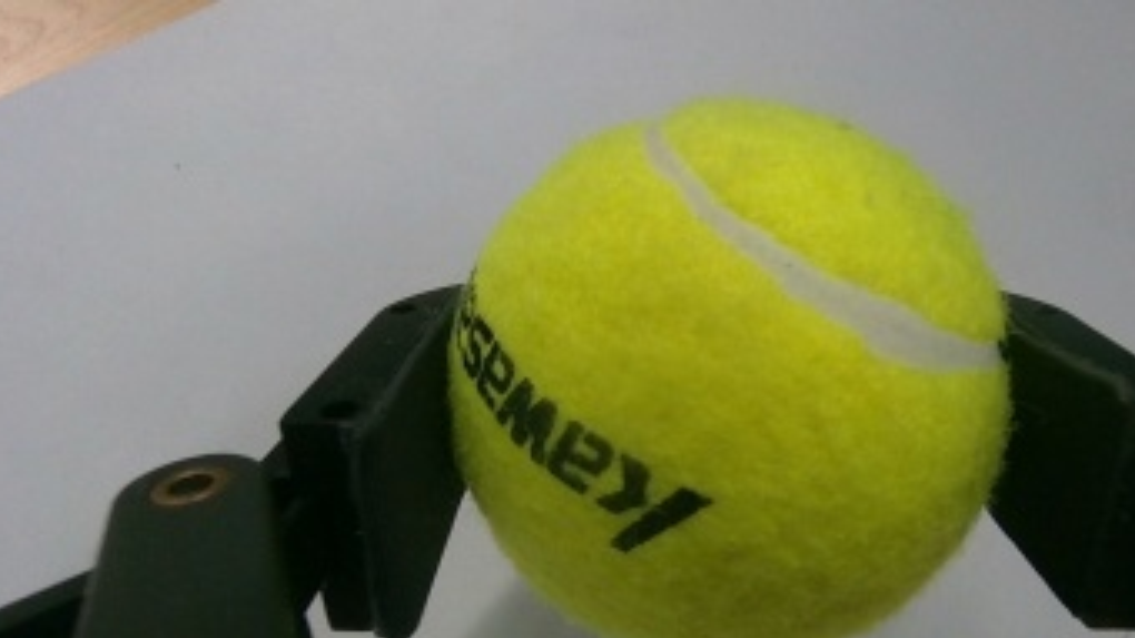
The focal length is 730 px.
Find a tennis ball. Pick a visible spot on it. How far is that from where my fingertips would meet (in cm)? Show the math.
Where the fingertips would meet: at (699, 369), depth ≈ 10.8 cm
Tennis ball: at (729, 375), depth ≈ 7.0 cm
Forward = object depth − fingertip depth = 7.0 − 10.8 = -3.8 cm
Right of the fingertips ≈ 0.1 cm
Down from the fingertips ≈ 0.2 cm
Total distance = √(forward² + right² + down²) = √((-3.8)² + 0.1² + 0.2²) = 3.8 cm
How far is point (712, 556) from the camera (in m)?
0.074
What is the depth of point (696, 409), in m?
0.070
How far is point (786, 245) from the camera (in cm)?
7.0
